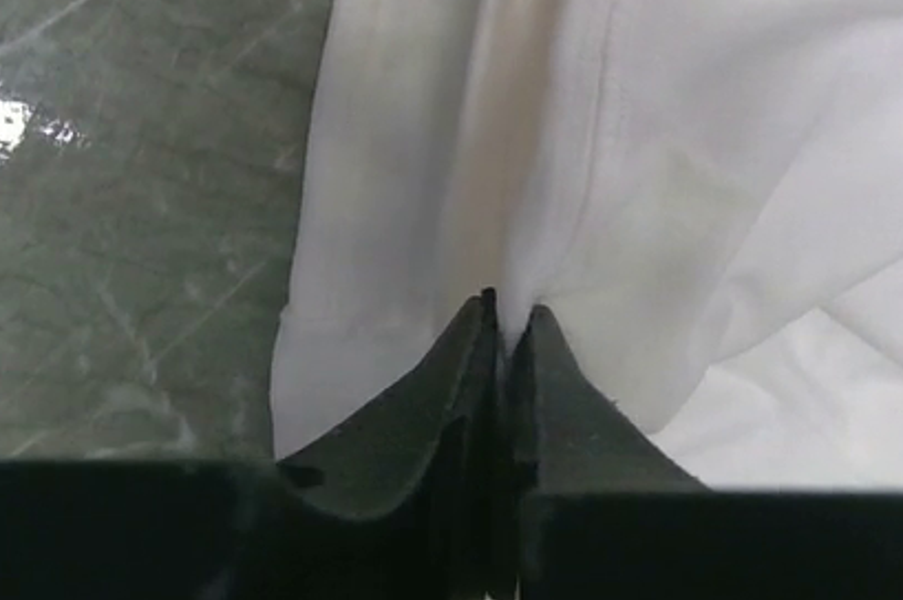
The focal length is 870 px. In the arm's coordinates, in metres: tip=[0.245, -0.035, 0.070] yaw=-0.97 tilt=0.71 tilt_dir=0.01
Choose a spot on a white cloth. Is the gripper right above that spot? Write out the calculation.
White cloth: at (572, 80)
Where the gripper would land: (411, 220)
Offset right in the image ≈ 0.032 m
Offset up in the image ≈ 0.034 m
Image right, in the arm's axes = (cos(yaw), sin(yaw)) = (cos(-0.97), sin(-0.97)) = (0.565, -0.825)
Image up, in the arm's axes = (-sin(yaw), cos(yaw)) = (0.825, 0.565)
Move = offset right × image right + offset up × image up = 0.032 × (0.565, -0.825) + 0.034 × (0.825, 0.565) = (0.046, -0.007) m
Target = tip + move = (0.245, -0.035) + (0.046, -0.007) = (0.291, -0.042) m
Length of the move = √(0.046² + (-0.007)²) = 0.047 m
Lined up (within 0.02 m)? 0.047 ≥ 0.02, so no
